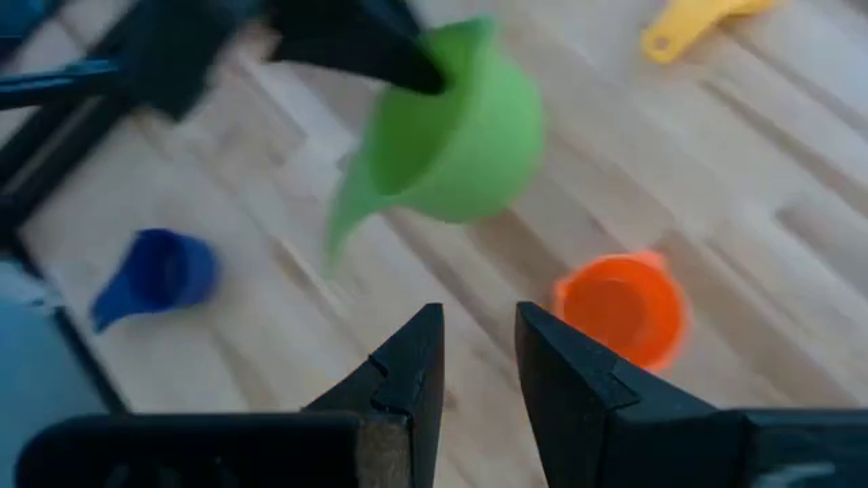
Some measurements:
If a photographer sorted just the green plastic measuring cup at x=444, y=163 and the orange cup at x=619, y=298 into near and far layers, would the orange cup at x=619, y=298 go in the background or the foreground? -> The background.
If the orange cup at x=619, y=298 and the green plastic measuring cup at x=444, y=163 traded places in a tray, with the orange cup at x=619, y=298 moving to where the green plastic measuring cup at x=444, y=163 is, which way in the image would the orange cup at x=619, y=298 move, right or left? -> Left.
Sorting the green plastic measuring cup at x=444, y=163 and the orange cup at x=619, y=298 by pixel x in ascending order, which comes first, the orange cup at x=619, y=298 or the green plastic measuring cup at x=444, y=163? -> The green plastic measuring cup.
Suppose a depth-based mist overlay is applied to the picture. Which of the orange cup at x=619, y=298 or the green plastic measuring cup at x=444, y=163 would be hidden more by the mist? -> The orange cup.
